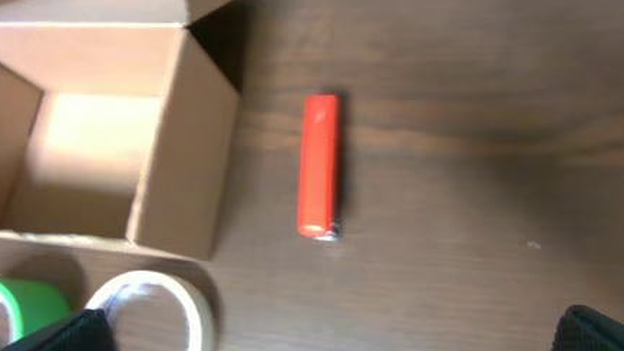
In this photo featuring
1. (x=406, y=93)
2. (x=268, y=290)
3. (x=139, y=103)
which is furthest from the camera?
(x=139, y=103)

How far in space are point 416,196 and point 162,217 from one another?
0.555ft

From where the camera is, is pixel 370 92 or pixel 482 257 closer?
pixel 482 257

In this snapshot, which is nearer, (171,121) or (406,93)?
(171,121)

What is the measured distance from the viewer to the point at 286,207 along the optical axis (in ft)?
1.13

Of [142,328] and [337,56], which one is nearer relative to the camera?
[142,328]

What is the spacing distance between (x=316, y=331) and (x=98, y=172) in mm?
219

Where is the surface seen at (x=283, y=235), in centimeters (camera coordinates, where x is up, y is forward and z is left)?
(-4.4, 33.9, 2.0)

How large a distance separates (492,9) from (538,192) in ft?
0.49

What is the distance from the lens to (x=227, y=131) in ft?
1.18

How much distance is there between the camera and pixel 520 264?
0.983 ft

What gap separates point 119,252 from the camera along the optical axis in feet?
1.19

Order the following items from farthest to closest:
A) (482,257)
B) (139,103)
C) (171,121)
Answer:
(139,103), (482,257), (171,121)

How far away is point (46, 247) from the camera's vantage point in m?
0.38

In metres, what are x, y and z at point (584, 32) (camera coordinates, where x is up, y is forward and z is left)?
(0.107, 0.336, -0.203)

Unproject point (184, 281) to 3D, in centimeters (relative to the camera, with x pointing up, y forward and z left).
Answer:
(-7.6, 33.8, 9.1)

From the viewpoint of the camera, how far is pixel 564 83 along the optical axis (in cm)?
32.8

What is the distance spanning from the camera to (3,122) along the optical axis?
1.256 feet

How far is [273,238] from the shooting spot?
0.34 metres

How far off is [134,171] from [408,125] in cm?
21.9

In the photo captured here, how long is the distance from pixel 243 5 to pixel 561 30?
0.851 ft

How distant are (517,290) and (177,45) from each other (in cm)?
26.5

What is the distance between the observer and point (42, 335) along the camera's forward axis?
0.08 metres
